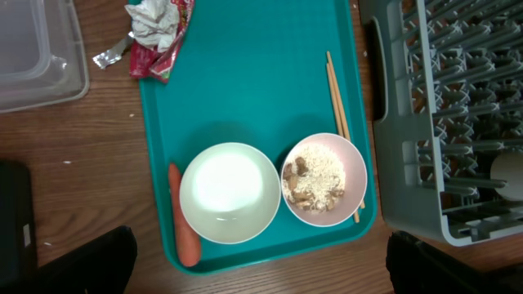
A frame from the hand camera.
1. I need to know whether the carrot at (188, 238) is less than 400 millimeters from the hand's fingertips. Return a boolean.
True
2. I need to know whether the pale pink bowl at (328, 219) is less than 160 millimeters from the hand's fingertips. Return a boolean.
False
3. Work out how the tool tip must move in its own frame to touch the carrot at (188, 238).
90 millimeters to the left, then 168 millimeters down, then 170 millimeters forward
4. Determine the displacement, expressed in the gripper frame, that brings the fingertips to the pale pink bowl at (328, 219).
88 millimeters to the right, then 169 millimeters down, then 206 millimeters forward
